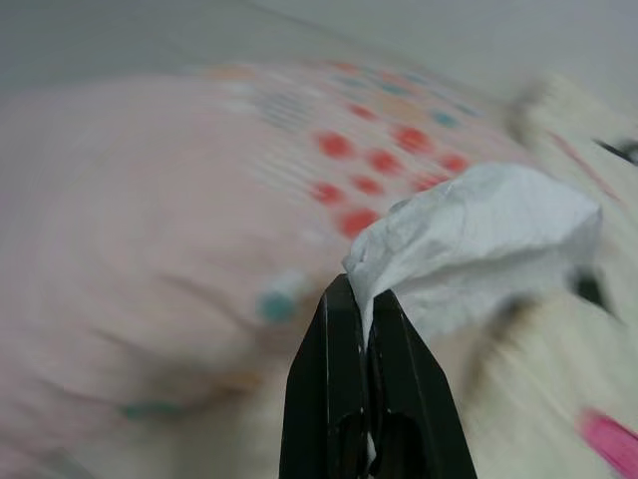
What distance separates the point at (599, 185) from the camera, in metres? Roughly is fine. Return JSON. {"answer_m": 0.63}
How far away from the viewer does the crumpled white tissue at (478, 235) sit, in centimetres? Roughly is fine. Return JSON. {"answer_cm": 11}
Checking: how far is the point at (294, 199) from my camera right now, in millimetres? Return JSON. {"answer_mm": 326}
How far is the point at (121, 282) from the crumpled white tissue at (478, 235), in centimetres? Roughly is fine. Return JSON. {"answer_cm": 24}
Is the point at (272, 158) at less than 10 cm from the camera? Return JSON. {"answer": false}
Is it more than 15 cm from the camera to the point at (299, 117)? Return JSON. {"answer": true}
